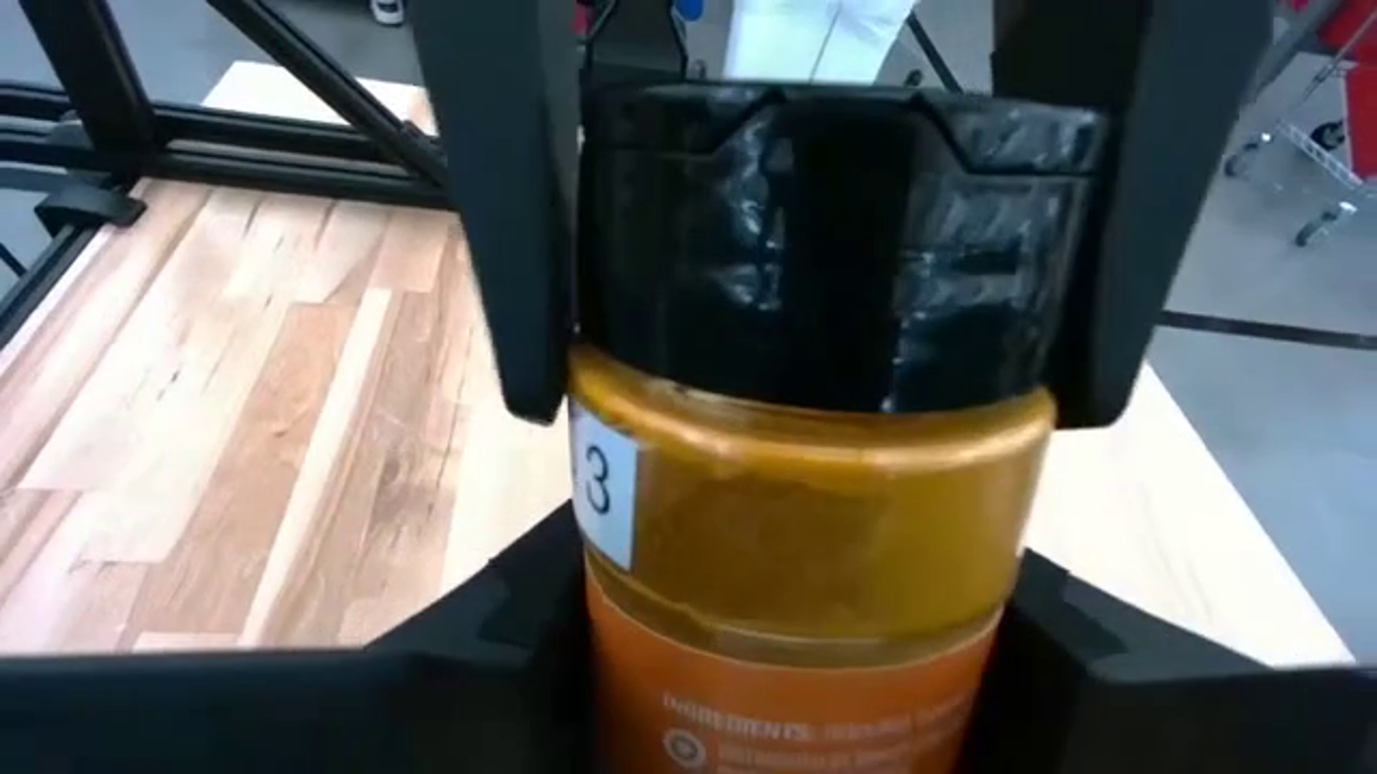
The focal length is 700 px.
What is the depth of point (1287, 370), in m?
1.899
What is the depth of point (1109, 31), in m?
0.064
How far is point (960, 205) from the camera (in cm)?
5.1
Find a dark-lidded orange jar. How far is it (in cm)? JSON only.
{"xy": [829, 226], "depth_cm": 5.0}
